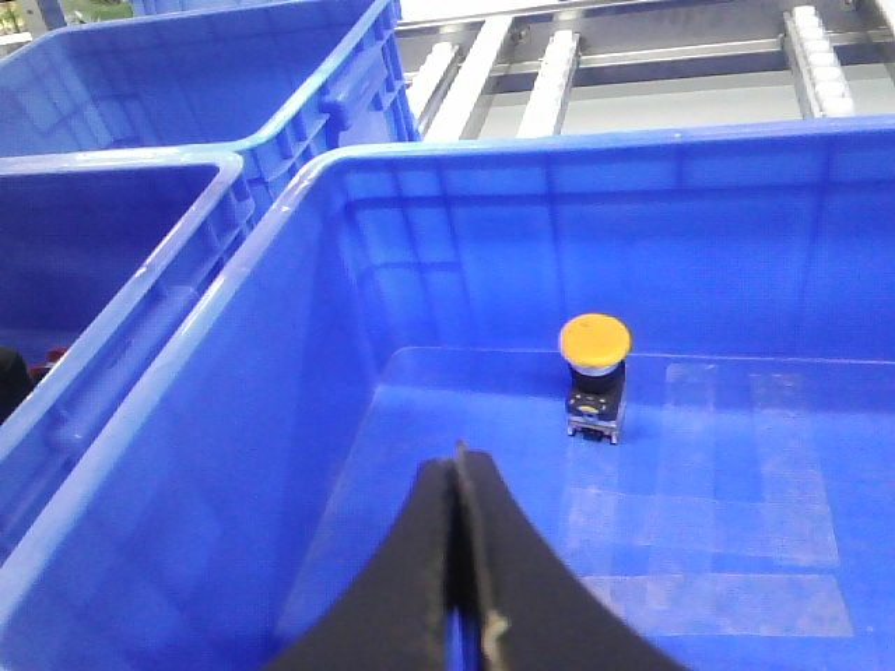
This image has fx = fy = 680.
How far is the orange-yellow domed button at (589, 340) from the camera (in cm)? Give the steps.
True size ~ 3.7 cm
Opposite edges: (560, 340), (631, 340)
Size in pixels = 631 - 560 = 71 px
Depth = focal length * true size / size in pixels = 680 * 3.7 / 71 = 35.4 cm
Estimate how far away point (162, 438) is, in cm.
27.1
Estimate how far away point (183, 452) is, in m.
0.282
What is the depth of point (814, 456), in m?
0.366
